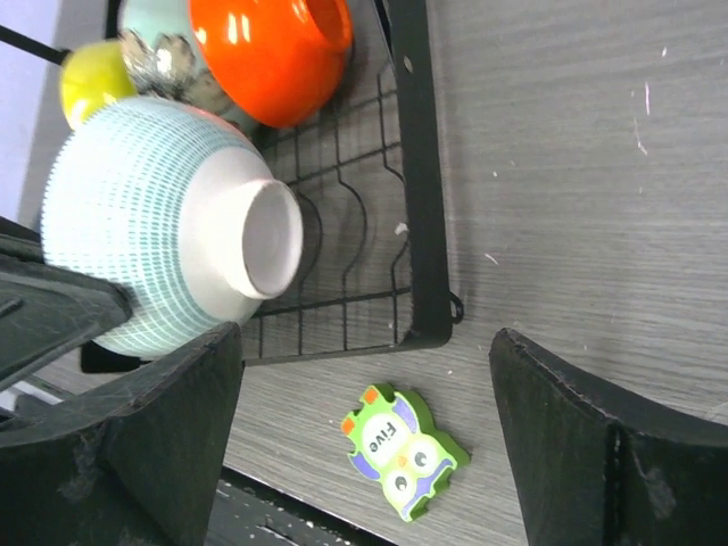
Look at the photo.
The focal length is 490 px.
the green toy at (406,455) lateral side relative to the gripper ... right
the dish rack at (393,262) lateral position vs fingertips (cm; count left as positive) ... -1.4
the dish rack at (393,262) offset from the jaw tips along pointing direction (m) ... 0.116
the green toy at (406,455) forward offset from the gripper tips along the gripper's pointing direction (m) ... 0.019
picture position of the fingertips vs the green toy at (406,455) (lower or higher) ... higher
